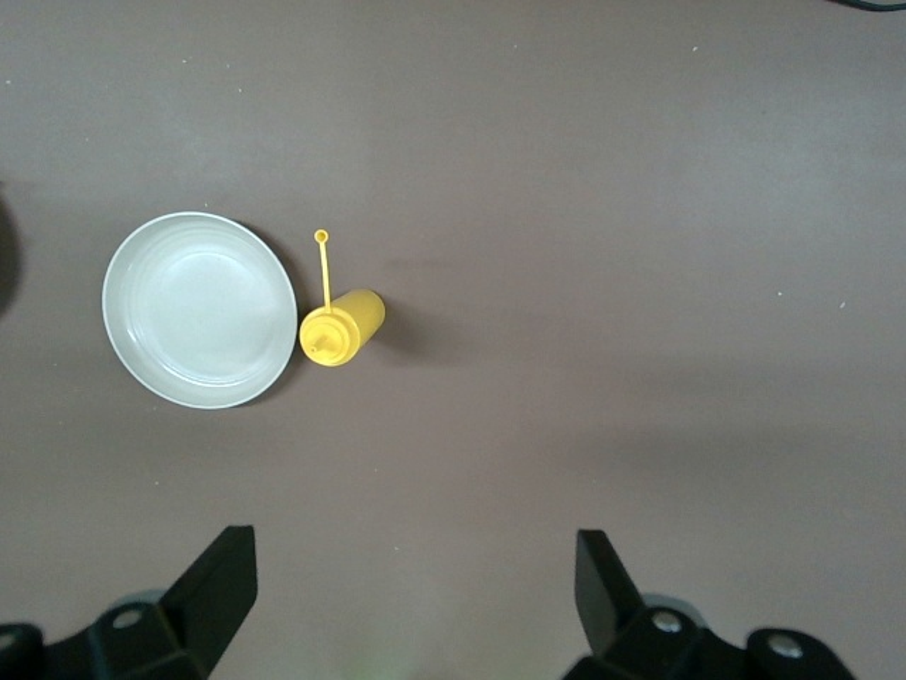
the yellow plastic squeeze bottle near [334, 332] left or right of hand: left
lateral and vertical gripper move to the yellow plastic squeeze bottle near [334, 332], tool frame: left: 0.08 meters, then up: 0.04 meters
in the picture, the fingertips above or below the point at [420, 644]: above
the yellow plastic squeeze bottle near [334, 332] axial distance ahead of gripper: 0.25 meters
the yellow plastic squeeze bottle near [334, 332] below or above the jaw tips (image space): above
